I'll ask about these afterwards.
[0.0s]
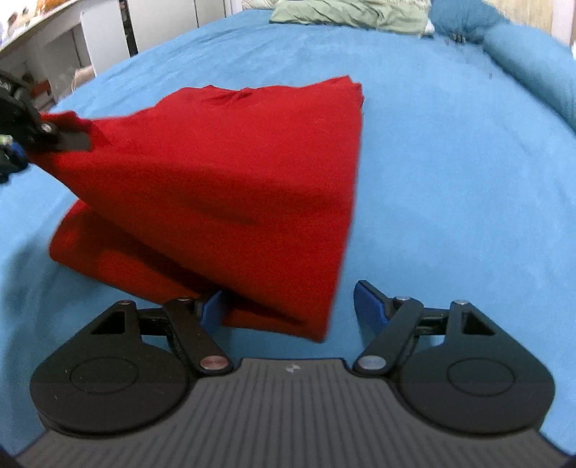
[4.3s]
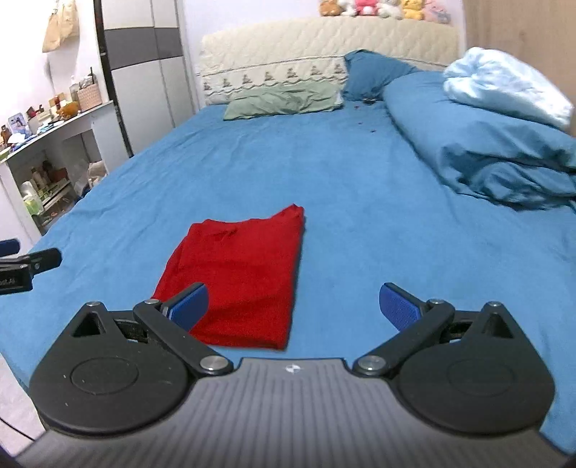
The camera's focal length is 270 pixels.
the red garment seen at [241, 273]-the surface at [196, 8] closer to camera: the red garment seen at [241, 273]
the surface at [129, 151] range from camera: 125.4 centimetres
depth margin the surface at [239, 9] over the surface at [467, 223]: 86.7 centimetres
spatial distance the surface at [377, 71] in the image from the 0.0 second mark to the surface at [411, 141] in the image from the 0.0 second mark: 27.2 centimetres
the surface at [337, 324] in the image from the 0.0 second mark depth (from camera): 14.1 centimetres
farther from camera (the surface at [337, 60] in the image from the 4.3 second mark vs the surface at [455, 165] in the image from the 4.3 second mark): the surface at [337, 60] in the image from the 4.3 second mark
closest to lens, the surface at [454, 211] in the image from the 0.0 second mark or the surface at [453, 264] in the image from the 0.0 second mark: the surface at [453, 264] in the image from the 0.0 second mark
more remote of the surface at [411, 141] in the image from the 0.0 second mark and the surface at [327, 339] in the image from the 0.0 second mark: the surface at [411, 141] in the image from the 0.0 second mark
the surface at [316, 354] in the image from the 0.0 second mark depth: 13.0 centimetres
